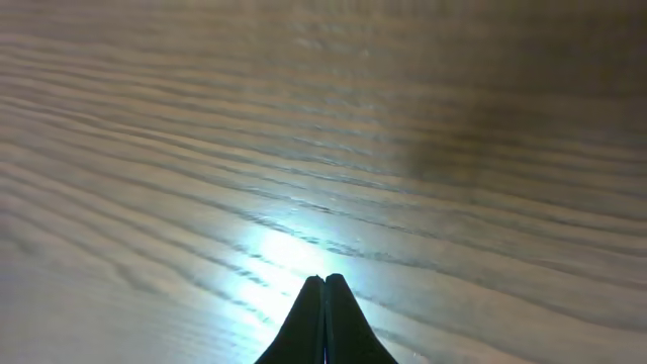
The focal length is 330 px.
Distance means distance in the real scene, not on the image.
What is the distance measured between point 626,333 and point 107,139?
252 millimetres

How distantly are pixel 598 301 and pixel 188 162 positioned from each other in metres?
0.187

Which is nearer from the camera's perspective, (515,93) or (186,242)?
(515,93)

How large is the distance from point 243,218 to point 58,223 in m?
0.129

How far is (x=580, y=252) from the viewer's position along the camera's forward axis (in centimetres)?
12.3

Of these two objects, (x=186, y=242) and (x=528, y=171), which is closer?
(x=528, y=171)

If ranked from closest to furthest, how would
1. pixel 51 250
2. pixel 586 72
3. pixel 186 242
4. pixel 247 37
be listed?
pixel 586 72, pixel 247 37, pixel 186 242, pixel 51 250

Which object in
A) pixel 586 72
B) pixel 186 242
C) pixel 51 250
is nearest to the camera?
pixel 586 72

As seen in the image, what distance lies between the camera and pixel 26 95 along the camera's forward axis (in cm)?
19.0

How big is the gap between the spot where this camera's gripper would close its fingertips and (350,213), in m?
0.057

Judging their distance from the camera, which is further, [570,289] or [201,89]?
[201,89]

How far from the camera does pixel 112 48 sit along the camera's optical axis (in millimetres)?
168

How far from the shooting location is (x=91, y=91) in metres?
0.176

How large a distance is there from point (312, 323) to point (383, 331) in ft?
0.316

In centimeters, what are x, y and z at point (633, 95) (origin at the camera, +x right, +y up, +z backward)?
(10.7, 2.9, -11.1)

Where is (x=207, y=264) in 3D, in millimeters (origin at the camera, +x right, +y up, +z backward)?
(-59, -44, -173)

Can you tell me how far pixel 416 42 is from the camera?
12.8cm

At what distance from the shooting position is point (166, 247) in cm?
17.9

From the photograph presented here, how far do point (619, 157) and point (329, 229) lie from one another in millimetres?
112

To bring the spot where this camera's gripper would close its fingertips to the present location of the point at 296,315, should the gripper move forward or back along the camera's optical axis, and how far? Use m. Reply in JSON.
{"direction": "back", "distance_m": 0.024}

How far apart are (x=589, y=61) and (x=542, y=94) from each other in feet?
0.057

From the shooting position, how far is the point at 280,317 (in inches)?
6.51

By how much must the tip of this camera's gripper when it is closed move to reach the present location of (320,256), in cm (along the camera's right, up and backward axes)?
(0.0, -0.1, -5.9)

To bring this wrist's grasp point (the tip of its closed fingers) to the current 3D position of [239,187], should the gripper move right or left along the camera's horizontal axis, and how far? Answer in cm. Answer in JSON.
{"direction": "left", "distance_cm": 3.9}

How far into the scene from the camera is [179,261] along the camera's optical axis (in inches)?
6.99

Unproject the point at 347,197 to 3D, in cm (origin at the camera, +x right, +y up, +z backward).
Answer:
(1.2, -0.8, -14.5)

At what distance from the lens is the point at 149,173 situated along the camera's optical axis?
6.85 inches
